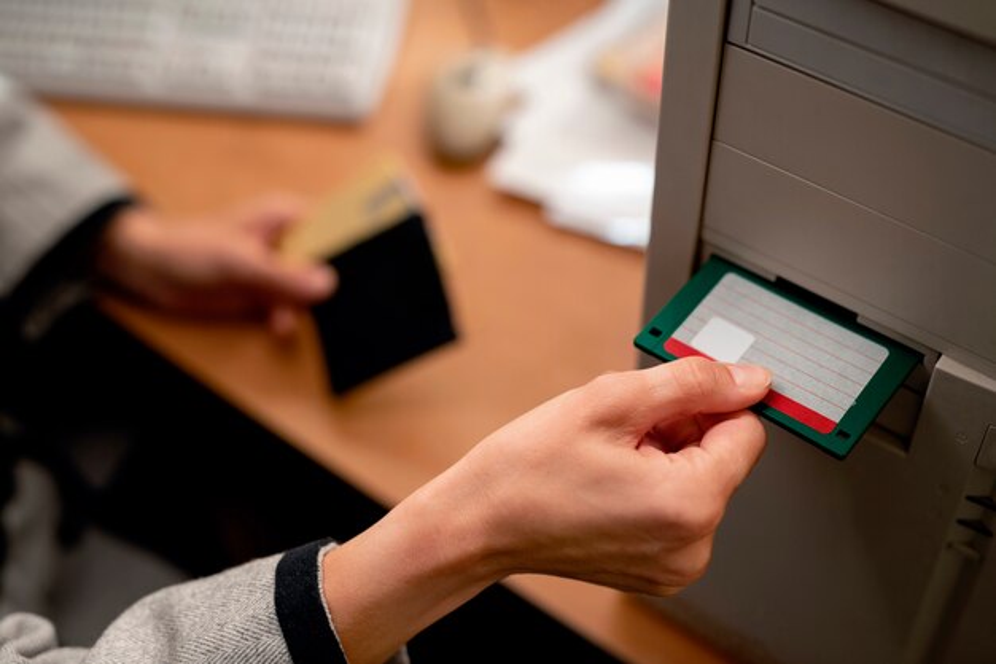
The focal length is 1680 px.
1. I need to know if the computer mouse seen at <470, 104> is closer than 800 mm to the camera.
no
2. Find the distance between the floppy disk seen at <788, 346> and the camera. Tell me briefly.
It's 660 mm away.
3. Straight-line distance, the computer mouse seen at <470, 104> to the floppy disk seen at <788, 346>? Tell me briefly.
437 mm
4. Work out how far the spot at <264, 481> is from the camera's viewpoint. Tell me briefly.
The depth is 1261 mm.
5. Say the depth of the spot at <171, 2>. Tell me briefly.
1161 mm, roughly.
6. the camera and the spot at <729, 336> less than 300 mm apart?
no
